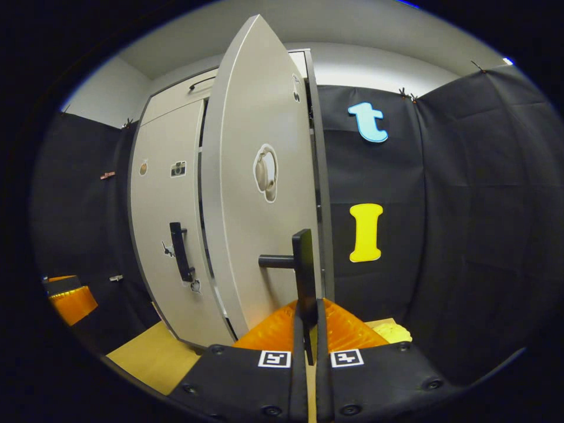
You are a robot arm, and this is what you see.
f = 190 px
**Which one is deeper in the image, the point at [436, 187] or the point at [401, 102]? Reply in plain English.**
The point at [401, 102] lies farther out.

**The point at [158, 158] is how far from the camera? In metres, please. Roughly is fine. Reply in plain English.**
Estimated at 0.11 m.

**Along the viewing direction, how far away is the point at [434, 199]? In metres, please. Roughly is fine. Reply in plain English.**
I'd say 0.21 m.

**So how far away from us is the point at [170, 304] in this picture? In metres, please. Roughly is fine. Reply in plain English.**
Depth: 0.12 m.

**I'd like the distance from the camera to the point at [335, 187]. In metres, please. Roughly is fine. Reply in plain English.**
Estimated at 0.24 m.

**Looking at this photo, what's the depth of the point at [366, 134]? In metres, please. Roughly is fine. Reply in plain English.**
Approximately 0.23 m.

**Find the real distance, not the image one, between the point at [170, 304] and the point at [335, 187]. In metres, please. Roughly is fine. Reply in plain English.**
approx 0.24 m

